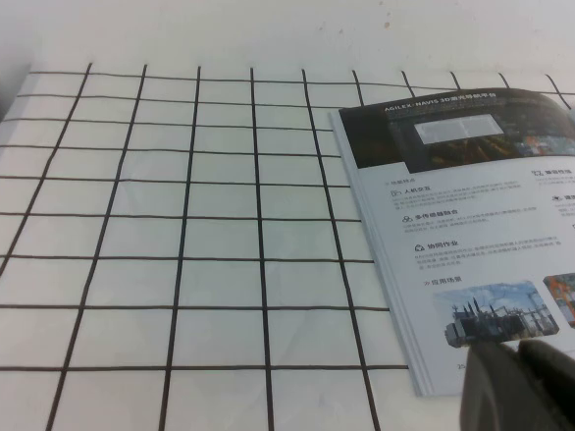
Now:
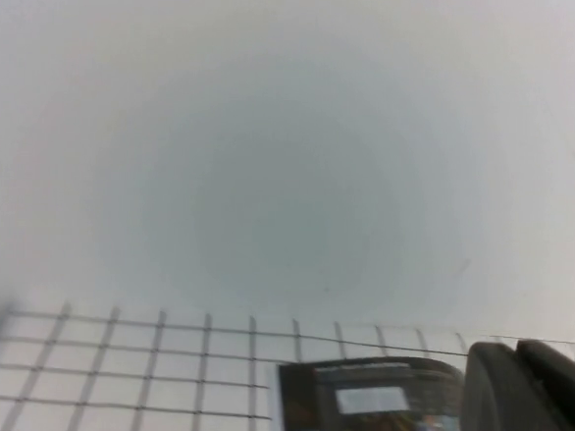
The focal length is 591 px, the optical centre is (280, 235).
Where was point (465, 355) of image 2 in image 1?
[557, 93]
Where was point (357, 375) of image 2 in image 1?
[436, 109]
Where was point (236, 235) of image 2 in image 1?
out of view
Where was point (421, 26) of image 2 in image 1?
out of view
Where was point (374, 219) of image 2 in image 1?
out of view
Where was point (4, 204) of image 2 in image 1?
out of view
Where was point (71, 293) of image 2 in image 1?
[94, 41]
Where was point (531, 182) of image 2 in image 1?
out of view
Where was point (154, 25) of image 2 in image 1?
out of view
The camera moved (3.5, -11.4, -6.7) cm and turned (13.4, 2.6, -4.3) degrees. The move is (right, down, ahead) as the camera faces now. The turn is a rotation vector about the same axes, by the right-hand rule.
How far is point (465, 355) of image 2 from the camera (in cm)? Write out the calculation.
Same point in image 1: (557, 93)
Lens distortion: small
Corrected for the turn = (557, 93) rotated by (-13.4, -2.6, 4.3) degrees = (523, 254)
Parallax in y = 254 - 355 = -101 px
Pixels from centre = 254 - 235 = 19 px
Depth = (focal length · move down - pixels from centre · move ahead) / parallax = (591 · (-11.4) - 19 · (-6.7)) / (-101) = (-6737.4 - (-127.3)) / (-101) = -6610.1 / (-101) = 65.4 cm
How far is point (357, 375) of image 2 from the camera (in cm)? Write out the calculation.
Same point in image 1: (436, 109)
Lens distortion: small
Corrected for the turn = (436, 109) rotated by (-13.4, -2.6, 4.3) degrees = (408, 260)
Parallax in y = 260 - 375 = -115 px
Pixels from centre = 260 - 235 = 25 px
Depth = (focal length · move down - pixels from centre · move ahead) / parallax = (591 · (-11.4) - 25 · (-6.7)) / (-115) = (-6737.4 - (-167.5)) / (-115) = -6569.9 / (-115) = 57.1 cm
